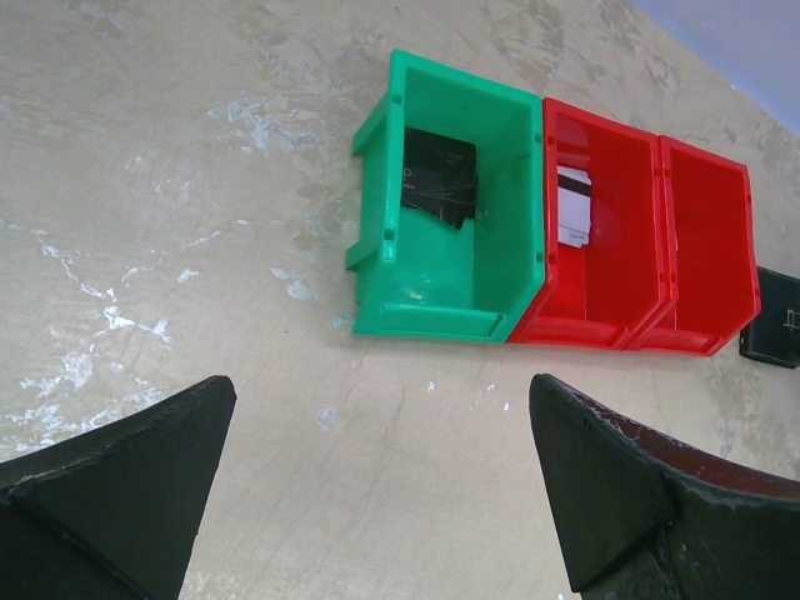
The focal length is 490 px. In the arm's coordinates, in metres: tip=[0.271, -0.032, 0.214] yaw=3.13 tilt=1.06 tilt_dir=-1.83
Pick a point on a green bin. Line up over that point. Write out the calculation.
Green bin: pixel (431, 280)
Going straight down, the gripper lands at: (272, 388)
Error right in the image: about 0.120 m
Error up in the image: about 0.085 m
Image right, in the arm's axes = (cos(yaw), sin(yaw)) = (cos(3.13), sin(3.13)) = (-1.000, 0.012)
Image up, in the arm's axes = (-sin(yaw), cos(yaw)) = (-0.012, -1.000)
Move = error right * image right + error up * image up = 0.120 * (-1.000, 0.012) + 0.085 * (-0.012, -1.000) = (-0.121, -0.084) m
Goal = tip + move = (0.271, -0.032) + (-0.121, -0.084) = (0.150, -0.116) m
Distance to move = sqrt((-0.121)^2 + (-0.084)^2) = 0.147 m
Lined up before the move (within 0.02 m)? 0.147 >= 0.02, so no
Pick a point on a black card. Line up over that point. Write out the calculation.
Black card: pixel (440, 180)
Going straight down, the gripper lands at: (272, 388)
Error right in the image: about 0.123 m
Error up in the image: about 0.166 m
Image right, in the arm's axes = (cos(yaw), sin(yaw)) = (cos(3.13), sin(3.13)) = (-1.000, 0.012)
Image up, in the arm's axes = (-sin(yaw), cos(yaw)) = (-0.012, -1.000)
Move = error right * image right + error up * image up = 0.123 * (-1.000, 0.012) + 0.166 * (-0.012, -1.000) = (-0.125, -0.165) m
Goal = tip + move = (0.271, -0.032) + (-0.125, -0.165) = (0.146, -0.197) m
Distance to move = sqrt((-0.125)^2 + (-0.165)^2) = 0.207 m
Lined up before the move (within 0.02 m)? 0.207 >= 0.02, so no
